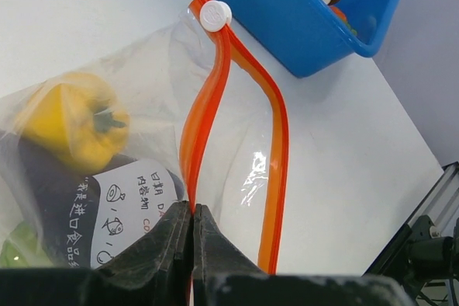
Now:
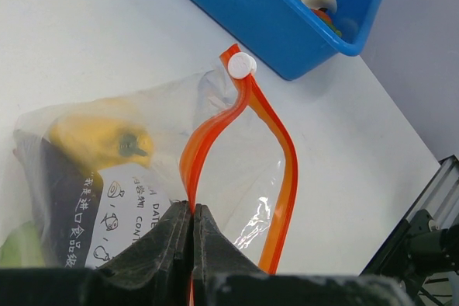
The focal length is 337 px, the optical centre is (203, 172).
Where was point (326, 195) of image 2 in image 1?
[331, 196]
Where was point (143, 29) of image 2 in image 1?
[154, 15]
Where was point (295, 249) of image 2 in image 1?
[297, 250]
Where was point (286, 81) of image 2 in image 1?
[297, 78]
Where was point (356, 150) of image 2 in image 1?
[362, 152]
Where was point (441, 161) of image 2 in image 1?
[444, 167]
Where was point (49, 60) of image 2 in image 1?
[56, 42]
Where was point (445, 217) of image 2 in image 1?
[446, 223]
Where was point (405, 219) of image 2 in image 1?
[407, 224]
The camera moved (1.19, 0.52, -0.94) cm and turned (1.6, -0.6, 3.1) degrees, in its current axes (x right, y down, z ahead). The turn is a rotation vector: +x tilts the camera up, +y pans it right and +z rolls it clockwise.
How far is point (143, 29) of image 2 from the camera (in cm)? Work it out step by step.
Same point in image 1: (154, 15)
Lens distortion: small
Corrected for the turn = (154, 15) rotated by (-1.6, 0.6, -3.1) degrees = (150, 29)
Shift in x = 150 - 143 = 7 px, too small to triangulate
Estimated depth: about 47.7 cm
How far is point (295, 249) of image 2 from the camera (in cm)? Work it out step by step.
Same point in image 1: (297, 250)
Lens distortion: small
Corrected for the turn = (297, 250) rotated by (-1.6, 0.6, -3.1) degrees = (306, 255)
Shift in x = 306 - 295 = 11 px
Pixels from centre = 306 - 203 = 103 px
Depth = (focal length * move right - pixels from centre * move ahead) / shift = (337 * 1.19 - 103 * (-0.94)) / 11 = (401.03 - (-96.82)) / 11 = 497.85 / 11 = 45.3 cm
